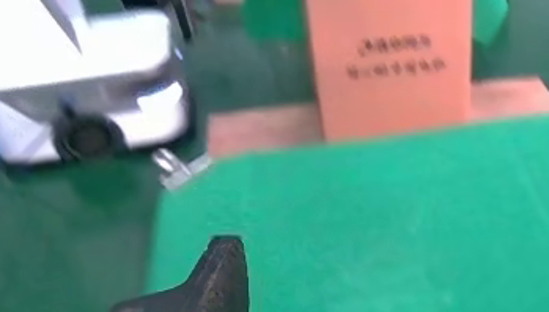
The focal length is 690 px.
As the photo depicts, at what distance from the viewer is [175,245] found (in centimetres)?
78.3

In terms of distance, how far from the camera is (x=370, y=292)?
0.671 m

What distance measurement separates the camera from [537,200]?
2.449 ft

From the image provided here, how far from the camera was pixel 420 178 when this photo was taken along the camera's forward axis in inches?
32.05

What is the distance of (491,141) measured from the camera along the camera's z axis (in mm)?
860

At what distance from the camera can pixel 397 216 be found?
0.764 m

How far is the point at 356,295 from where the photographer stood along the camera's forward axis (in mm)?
672

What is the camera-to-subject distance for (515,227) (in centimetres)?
71.5

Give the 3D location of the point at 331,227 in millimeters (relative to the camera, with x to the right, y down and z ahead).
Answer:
(64, 80, 766)

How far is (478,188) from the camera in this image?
78.2 centimetres

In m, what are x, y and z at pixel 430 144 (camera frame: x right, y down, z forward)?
(0.200, -0.016, 0.872)

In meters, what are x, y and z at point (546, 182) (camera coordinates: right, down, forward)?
(0.321, 0.029, 0.773)
